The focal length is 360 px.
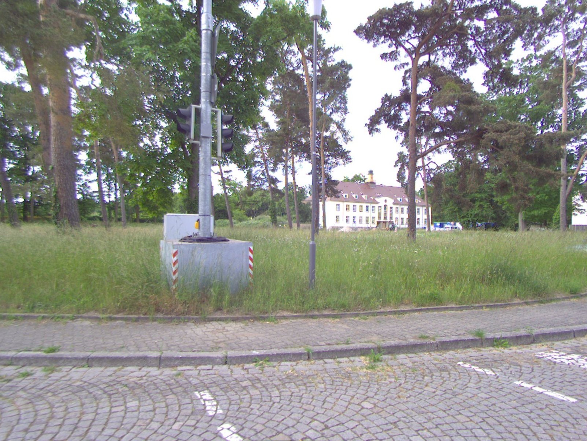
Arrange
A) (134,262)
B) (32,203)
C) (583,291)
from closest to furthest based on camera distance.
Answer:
1. (134,262)
2. (583,291)
3. (32,203)

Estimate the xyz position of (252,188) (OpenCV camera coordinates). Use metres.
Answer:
(-7.28, -5.47, 63.58)

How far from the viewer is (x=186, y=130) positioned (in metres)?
6.56

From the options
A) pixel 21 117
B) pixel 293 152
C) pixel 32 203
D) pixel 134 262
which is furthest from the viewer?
pixel 32 203

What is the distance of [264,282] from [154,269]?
198 cm

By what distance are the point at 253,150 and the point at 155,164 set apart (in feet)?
140

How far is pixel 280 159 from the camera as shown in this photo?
57613 millimetres

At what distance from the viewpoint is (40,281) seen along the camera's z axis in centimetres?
609

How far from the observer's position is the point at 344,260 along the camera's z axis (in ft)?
25.6

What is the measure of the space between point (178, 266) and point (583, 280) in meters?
9.15

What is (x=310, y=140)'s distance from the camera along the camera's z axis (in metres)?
6.30

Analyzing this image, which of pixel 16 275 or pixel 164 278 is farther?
pixel 16 275

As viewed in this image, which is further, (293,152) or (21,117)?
(293,152)

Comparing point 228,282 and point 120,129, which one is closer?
point 228,282

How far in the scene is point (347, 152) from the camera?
56967mm

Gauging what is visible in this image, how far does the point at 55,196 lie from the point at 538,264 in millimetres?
13151

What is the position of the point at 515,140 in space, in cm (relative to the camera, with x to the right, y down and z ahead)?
(860, -297, 1428)

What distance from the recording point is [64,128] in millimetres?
10453

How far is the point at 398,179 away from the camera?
69.4 m

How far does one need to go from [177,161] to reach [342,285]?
43.2 ft

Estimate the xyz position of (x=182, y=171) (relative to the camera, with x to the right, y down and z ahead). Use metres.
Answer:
(-6.35, -2.67, 20.43)

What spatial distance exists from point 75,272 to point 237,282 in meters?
2.81

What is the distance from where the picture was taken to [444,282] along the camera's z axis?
724 centimetres
